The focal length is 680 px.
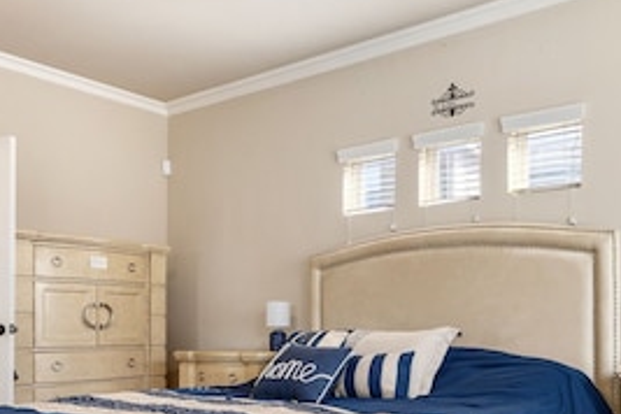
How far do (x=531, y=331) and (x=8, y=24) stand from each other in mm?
3645

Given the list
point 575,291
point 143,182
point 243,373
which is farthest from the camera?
point 143,182

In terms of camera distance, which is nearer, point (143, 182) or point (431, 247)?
point (431, 247)

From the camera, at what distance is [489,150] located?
3.88 m

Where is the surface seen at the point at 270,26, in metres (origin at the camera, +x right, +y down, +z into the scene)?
(-0.19, -1.07, 4.51)

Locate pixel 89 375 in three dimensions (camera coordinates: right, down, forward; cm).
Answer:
(-145, 117, 486)

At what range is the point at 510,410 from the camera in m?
2.49

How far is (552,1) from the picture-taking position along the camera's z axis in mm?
3711

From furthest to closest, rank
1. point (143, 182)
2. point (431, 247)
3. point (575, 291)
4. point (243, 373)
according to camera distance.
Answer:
point (143, 182) > point (243, 373) > point (431, 247) > point (575, 291)

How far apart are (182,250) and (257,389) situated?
8.83 feet

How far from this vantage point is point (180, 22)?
4532mm

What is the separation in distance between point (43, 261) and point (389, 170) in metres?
2.31

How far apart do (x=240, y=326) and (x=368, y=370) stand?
2.28m

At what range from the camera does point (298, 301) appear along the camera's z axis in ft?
16.0

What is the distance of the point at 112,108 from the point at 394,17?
2.61 m

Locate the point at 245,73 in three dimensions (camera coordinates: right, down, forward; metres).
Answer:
(-0.42, -0.93, 5.33)

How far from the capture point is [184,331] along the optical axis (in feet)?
18.9

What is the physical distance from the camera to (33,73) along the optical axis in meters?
5.47

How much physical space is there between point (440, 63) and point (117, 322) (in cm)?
286

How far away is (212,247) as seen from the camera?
557cm

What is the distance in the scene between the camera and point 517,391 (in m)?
2.74

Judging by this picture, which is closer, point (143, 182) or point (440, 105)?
point (440, 105)

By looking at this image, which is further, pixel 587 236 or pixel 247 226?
pixel 247 226
